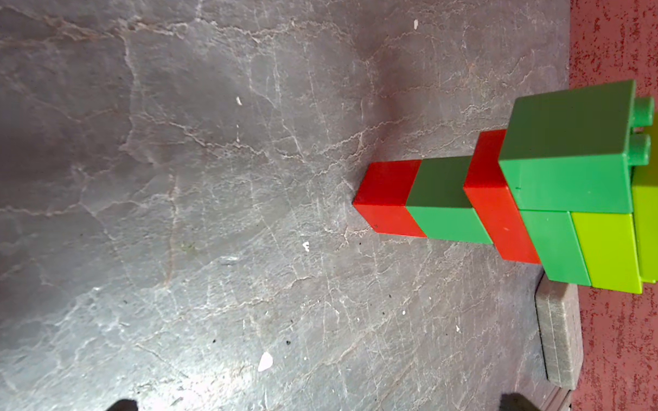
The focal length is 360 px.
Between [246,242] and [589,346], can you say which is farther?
[589,346]

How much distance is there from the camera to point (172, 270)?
0.150 meters

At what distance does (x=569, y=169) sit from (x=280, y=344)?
15.0 cm

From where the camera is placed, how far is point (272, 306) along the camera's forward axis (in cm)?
18.7

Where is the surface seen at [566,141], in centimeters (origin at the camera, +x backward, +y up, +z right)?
(-13.3, 2.1, 8.4)

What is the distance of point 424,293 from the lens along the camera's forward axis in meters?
0.295

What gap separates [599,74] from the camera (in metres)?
0.604

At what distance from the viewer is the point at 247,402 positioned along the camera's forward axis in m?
0.177

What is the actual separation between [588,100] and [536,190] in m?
0.034

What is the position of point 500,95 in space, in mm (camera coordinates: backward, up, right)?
(-397, 110, 183)

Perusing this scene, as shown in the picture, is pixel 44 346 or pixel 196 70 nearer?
pixel 44 346

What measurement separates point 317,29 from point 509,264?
0.350m

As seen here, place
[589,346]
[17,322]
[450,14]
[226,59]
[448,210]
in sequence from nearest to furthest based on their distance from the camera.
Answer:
[17,322] → [226,59] → [448,210] → [450,14] → [589,346]

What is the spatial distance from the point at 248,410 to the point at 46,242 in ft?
0.378

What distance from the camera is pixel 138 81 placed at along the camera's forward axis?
139mm

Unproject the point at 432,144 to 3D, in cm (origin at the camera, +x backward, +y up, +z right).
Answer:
(-29.8, 4.6, 8.3)

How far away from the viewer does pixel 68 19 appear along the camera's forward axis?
12.2 centimetres

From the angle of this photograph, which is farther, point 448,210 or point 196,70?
point 448,210

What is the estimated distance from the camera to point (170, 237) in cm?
14.9

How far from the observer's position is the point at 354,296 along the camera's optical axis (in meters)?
0.233

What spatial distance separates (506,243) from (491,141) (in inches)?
1.96

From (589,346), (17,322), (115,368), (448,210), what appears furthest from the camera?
(589,346)

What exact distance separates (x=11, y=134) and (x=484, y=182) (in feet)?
0.575
